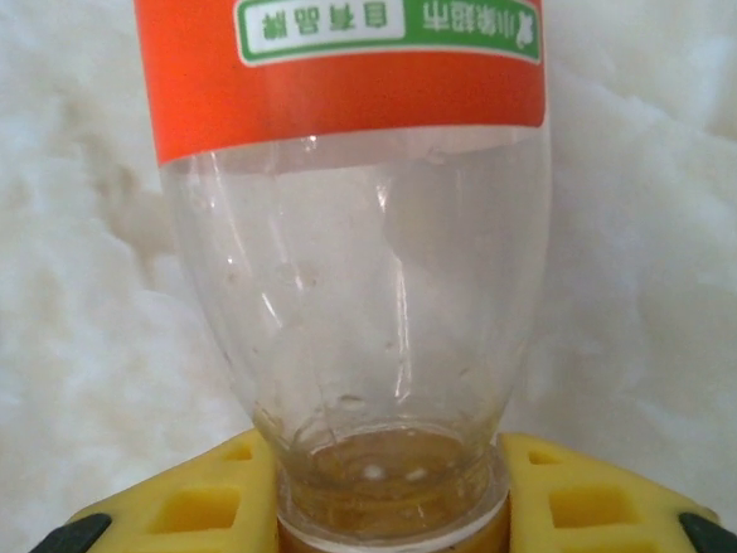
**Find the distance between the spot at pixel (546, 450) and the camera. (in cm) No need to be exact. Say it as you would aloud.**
Eight centimetres

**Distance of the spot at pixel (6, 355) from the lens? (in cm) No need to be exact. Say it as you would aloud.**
Nineteen centimetres

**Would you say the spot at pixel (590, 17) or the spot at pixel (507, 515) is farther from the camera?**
The spot at pixel (590, 17)

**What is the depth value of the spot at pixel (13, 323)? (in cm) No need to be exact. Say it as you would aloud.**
Nineteen centimetres

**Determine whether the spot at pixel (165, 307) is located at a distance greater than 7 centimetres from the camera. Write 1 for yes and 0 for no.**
1

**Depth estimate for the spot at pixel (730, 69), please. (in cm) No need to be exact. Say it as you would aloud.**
Fourteen centimetres

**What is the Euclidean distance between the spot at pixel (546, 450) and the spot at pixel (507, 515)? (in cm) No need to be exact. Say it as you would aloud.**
Two centimetres

